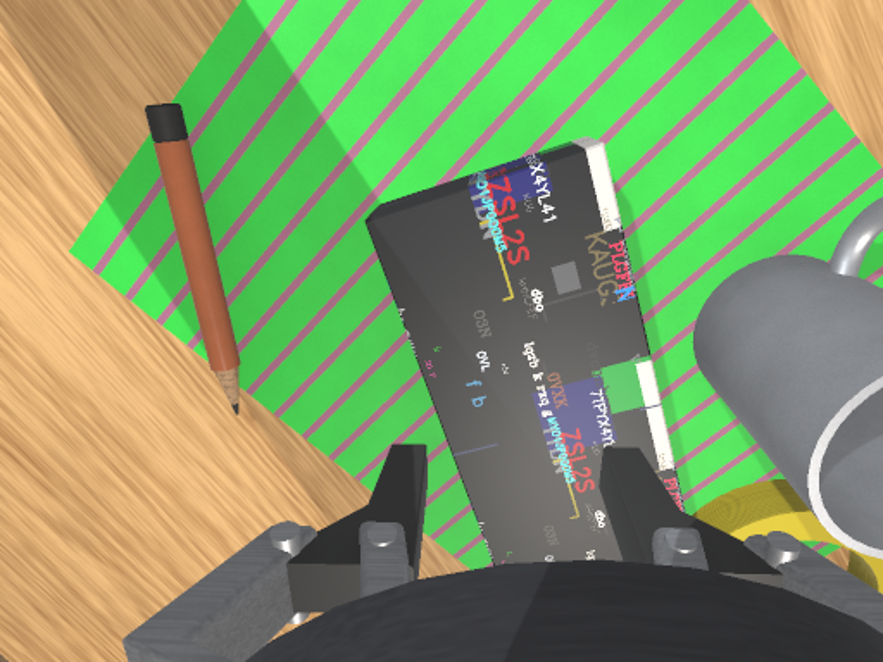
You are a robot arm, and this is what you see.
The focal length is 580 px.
the marker forward offset from the jaw tips along the gripper's pointing direction (m)	0.138
horizontal and vertical TCP correction for the marker (m)	0.124 to the left, 0.009 up
